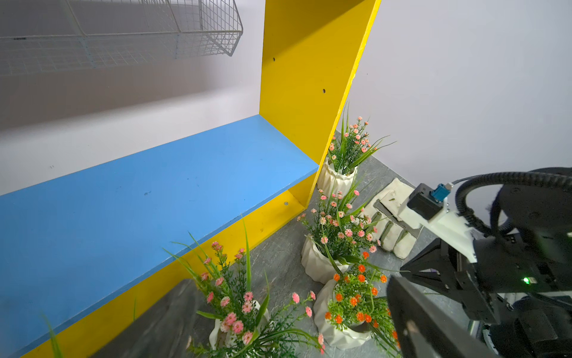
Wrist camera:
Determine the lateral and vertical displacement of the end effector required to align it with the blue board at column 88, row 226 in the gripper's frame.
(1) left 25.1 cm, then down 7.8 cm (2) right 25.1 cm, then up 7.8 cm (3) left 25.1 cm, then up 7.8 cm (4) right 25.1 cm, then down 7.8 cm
1
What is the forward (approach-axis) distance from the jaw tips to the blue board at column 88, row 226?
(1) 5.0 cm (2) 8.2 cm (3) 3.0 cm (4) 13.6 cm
4
